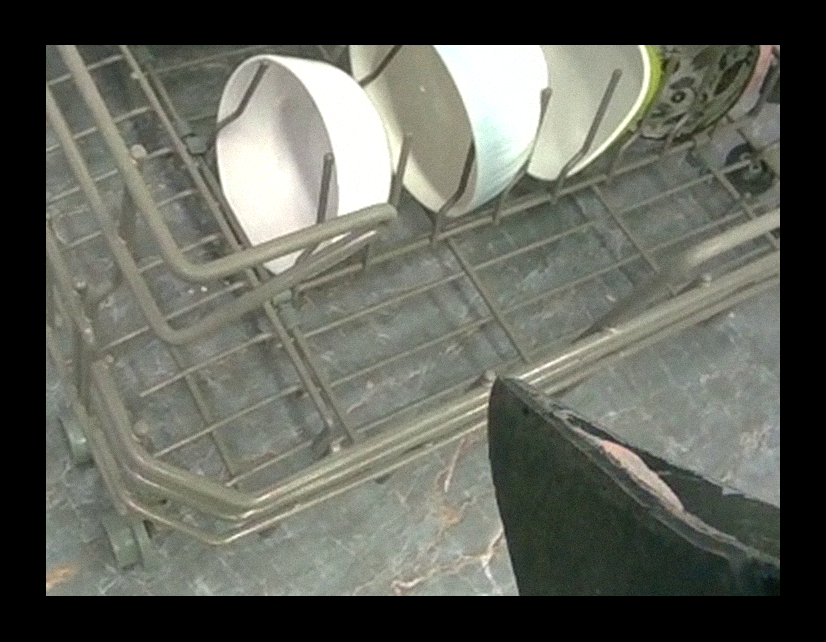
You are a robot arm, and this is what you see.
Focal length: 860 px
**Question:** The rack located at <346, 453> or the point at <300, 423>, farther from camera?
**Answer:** point at <300, 423>

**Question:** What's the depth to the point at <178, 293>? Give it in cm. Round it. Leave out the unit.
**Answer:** 45

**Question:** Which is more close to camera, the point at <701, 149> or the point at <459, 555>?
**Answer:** point at <459, 555>

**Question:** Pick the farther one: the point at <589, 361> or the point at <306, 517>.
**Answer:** point at <306, 517>

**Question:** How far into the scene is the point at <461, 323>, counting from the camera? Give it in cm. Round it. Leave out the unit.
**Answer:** 51

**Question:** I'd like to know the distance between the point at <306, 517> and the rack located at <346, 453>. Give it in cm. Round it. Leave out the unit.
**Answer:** 16

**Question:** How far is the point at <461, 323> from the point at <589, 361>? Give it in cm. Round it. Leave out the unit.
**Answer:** 15

